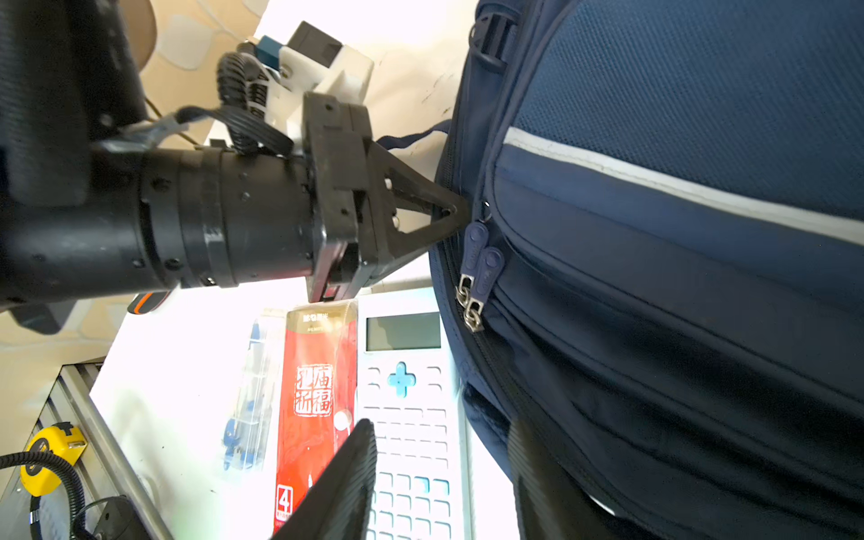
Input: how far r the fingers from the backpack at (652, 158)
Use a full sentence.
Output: The Euclidean distance from the gripper fingertips to the backpack at (652, 158) is 137 millimetres.
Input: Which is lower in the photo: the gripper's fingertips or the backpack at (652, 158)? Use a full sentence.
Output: In the photo, the gripper's fingertips appear lower than the backpack at (652, 158).
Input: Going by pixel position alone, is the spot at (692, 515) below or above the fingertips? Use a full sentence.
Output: In the 2D image, the spot at (692, 515) is below the fingertips.
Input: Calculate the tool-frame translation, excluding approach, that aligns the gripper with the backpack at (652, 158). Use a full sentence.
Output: To line the gripper up with the backpack at (652, 158) in its own frame, it should move 92 millimetres right and 68 millimetres up.
